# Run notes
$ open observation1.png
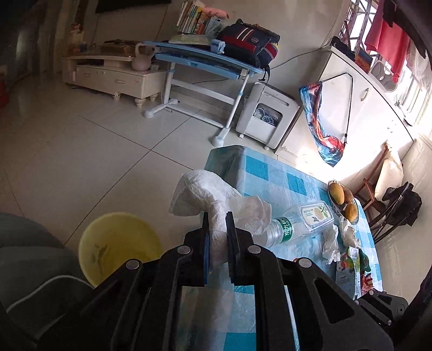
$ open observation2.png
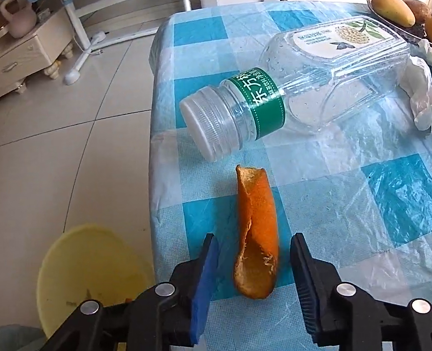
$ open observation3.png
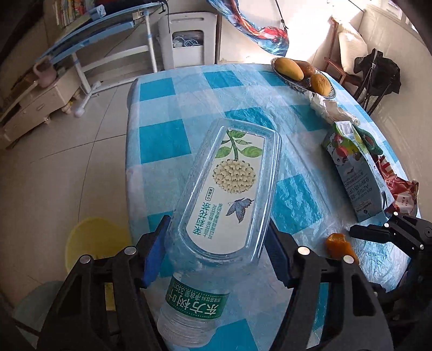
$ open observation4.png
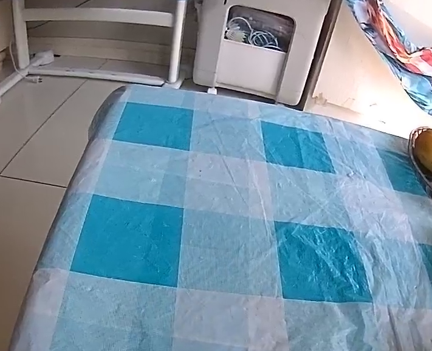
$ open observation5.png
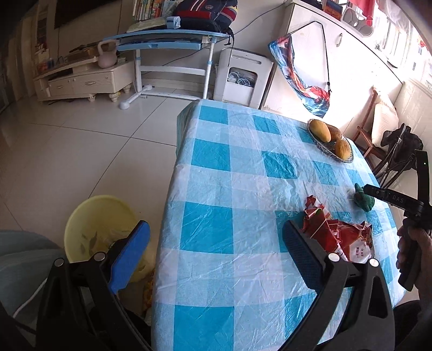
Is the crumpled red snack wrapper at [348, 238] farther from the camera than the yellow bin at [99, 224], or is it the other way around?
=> The yellow bin
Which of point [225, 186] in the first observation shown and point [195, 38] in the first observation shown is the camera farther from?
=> Point [195, 38] in the first observation shown
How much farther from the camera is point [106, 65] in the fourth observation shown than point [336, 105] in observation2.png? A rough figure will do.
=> 1204 mm
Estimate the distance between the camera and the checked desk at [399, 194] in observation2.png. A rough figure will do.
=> 129 mm
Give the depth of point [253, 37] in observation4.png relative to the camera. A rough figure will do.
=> 1114 mm
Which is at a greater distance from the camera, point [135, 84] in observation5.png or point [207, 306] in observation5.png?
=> Point [135, 84] in observation5.png
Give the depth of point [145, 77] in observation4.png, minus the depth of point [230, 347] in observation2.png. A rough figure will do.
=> 1162 mm
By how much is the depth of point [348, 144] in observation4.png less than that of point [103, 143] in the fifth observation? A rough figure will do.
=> 479 mm
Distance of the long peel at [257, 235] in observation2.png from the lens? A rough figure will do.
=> 110 mm
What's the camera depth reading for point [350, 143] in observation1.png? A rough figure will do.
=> 962 mm
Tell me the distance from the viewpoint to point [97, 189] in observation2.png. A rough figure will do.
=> 693 mm
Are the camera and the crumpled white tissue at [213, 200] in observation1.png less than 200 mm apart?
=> Yes
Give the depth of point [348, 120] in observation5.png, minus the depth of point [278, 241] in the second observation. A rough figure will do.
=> 901 mm
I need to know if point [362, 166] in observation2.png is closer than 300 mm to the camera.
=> Yes
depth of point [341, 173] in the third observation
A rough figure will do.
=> 157 mm
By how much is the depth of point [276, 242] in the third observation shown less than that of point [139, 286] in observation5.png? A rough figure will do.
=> 326 mm
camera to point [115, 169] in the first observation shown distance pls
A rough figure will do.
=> 743 mm
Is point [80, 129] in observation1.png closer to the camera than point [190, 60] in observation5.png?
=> Yes
